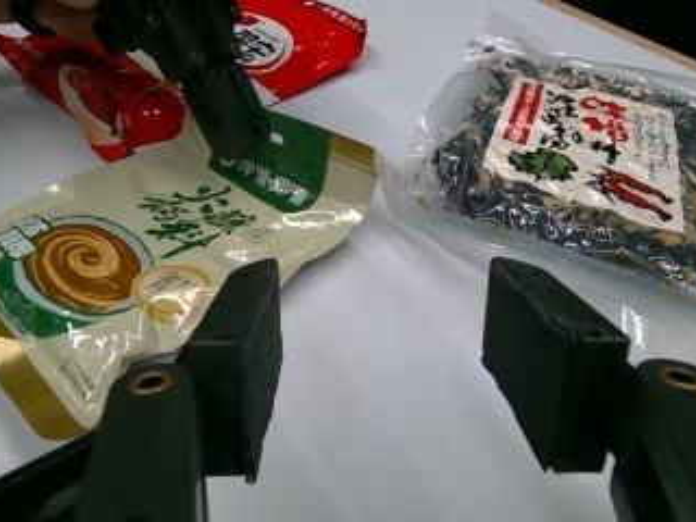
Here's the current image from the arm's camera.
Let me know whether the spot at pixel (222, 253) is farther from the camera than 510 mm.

No

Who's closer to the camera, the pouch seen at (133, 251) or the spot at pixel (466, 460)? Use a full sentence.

In the depth comparison of the pouch seen at (133, 251) and the spot at pixel (466, 460), the closer one is the spot at pixel (466, 460).

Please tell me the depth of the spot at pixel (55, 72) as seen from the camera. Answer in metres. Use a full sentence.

The spot at pixel (55, 72) appears at a camera distance of 0.280 m.

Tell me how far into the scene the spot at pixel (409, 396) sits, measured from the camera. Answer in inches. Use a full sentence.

The camera sees the spot at pixel (409, 396) at a depth of 6.9 in.

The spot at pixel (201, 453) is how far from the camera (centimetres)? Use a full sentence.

Measured from the camera, the spot at pixel (201, 453) is 5.7 cm away.

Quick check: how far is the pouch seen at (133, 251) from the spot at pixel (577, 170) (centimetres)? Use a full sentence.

The distance of the pouch seen at (133, 251) from the spot at pixel (577, 170) is about 22.2 cm.

